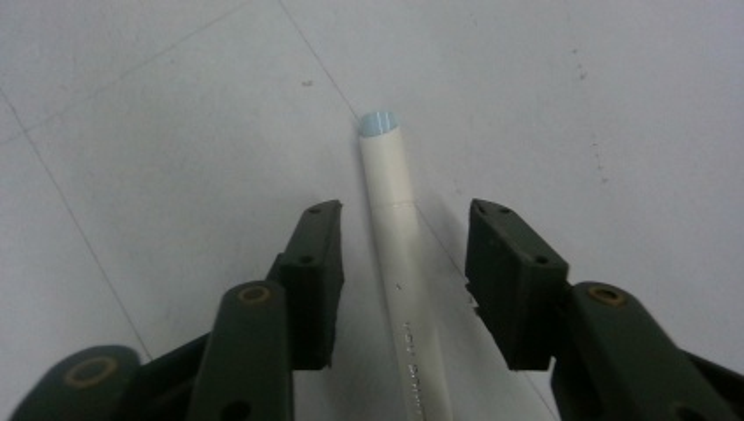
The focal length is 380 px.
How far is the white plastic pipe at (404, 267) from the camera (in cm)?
11.2
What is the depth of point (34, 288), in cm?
11.8
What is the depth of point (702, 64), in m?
0.126
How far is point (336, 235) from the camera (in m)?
0.089
